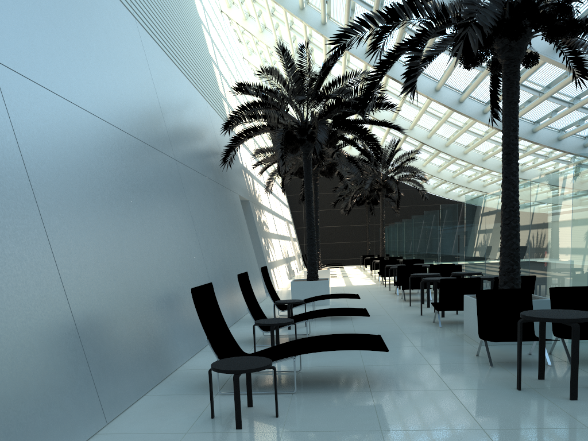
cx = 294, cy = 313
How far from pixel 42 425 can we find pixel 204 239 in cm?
654

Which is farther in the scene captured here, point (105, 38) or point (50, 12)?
point (105, 38)

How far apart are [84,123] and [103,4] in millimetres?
2957

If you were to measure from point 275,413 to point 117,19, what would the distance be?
22.7 ft

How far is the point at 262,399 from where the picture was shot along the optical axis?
5.14 meters

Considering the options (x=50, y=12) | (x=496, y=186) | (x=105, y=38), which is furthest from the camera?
(x=496, y=186)

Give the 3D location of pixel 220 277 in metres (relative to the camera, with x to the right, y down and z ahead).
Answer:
(-1.51, -0.74, 10.31)

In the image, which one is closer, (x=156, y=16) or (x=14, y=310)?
(x=14, y=310)

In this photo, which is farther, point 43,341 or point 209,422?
point 209,422

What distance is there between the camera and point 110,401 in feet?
15.4

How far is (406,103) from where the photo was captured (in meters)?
21.4

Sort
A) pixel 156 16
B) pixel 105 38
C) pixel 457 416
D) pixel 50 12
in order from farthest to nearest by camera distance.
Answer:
pixel 156 16
pixel 105 38
pixel 50 12
pixel 457 416

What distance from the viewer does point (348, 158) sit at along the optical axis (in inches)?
722

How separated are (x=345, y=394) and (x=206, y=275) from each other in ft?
15.9

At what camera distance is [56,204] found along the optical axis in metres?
4.65

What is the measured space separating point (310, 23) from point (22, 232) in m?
17.6

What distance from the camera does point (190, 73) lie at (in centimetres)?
1270

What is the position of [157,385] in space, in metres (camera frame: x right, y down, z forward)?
(-1.59, 0.84, 5.84)

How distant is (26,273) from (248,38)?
27544mm

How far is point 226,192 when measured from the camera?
44.0 feet

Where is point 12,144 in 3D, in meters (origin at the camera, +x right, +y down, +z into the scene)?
(-2.35, -1.41, 4.19)

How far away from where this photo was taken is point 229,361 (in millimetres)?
4621

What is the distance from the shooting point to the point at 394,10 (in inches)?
287
